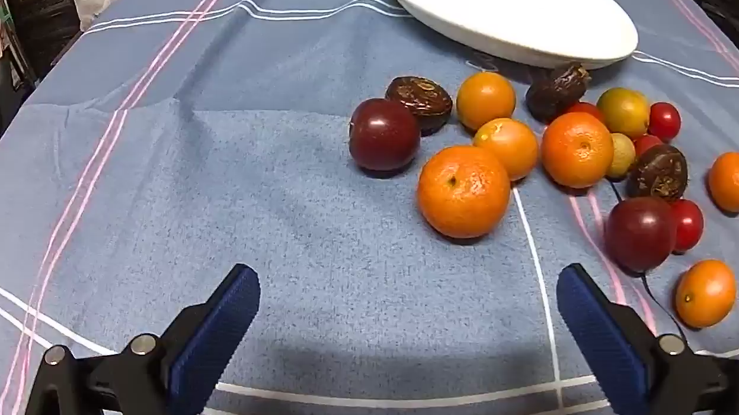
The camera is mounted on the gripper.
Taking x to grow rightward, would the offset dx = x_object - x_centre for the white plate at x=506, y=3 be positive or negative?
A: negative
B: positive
B: positive
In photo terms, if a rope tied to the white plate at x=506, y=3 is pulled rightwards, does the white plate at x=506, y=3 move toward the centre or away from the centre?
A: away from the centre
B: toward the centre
A: away from the centre
